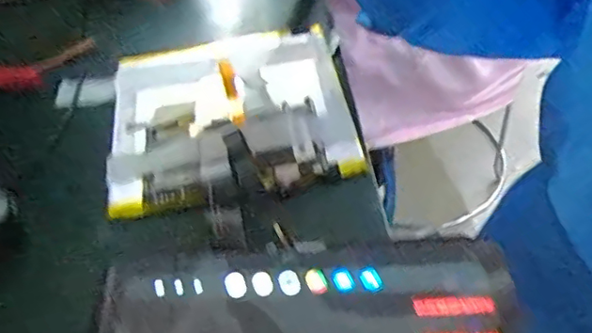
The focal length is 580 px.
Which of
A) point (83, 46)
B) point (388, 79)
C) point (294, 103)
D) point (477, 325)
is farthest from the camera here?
point (388, 79)

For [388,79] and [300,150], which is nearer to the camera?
[300,150]

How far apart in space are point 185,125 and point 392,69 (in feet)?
1.599

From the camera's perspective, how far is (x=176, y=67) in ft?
1.147

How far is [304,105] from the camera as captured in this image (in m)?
0.316

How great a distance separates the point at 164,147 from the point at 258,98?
2.33 inches

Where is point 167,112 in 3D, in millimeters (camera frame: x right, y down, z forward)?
(-72, -30, 322)

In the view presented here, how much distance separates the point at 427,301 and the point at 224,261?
0.079 metres

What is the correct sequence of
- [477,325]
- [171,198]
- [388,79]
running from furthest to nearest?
[388,79]
[171,198]
[477,325]

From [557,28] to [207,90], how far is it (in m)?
0.235

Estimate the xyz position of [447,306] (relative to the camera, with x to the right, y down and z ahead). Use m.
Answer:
(0.054, 0.050, 0.205)

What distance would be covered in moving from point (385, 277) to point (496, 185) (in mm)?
1108

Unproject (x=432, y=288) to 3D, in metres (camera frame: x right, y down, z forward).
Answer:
(0.050, 0.045, 0.211)

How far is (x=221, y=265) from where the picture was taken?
0.225 metres

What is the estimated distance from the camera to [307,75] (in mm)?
332

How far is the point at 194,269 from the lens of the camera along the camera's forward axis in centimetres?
22.5

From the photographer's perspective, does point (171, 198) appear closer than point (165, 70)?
Yes

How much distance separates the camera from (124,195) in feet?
0.937

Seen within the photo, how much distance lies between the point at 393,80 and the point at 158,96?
492 millimetres

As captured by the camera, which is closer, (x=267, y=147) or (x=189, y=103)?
(x=267, y=147)

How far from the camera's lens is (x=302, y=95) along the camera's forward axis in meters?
0.323

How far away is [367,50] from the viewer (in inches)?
28.03

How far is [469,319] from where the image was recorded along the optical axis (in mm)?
200
